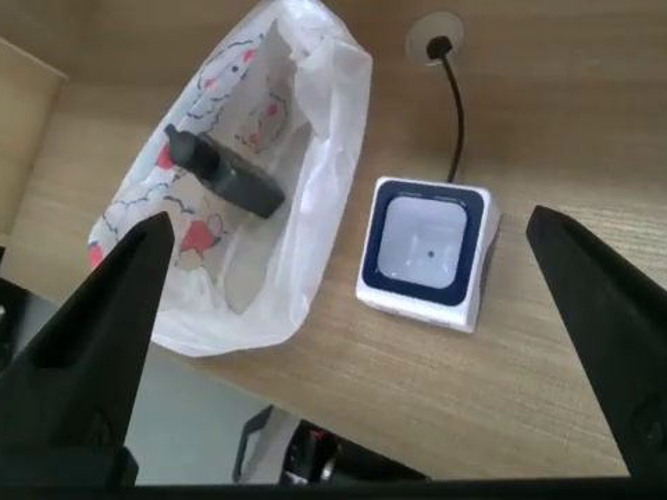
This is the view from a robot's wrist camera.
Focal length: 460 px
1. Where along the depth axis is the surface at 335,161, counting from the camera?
The surface at 335,161 lies at roughly 38.6 centimeters from the camera.
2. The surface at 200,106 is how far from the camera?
The surface at 200,106 lies at roughly 41.5 centimeters from the camera.
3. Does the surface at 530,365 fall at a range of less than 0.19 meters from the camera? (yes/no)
no
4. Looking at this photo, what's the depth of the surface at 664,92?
The range from the camera to the surface at 664,92 is 37.0 centimeters.
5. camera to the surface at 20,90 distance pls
Seen from the camera, the surface at 20,90 lies at a depth of 65.6 centimeters.
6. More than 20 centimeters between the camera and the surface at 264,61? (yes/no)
yes
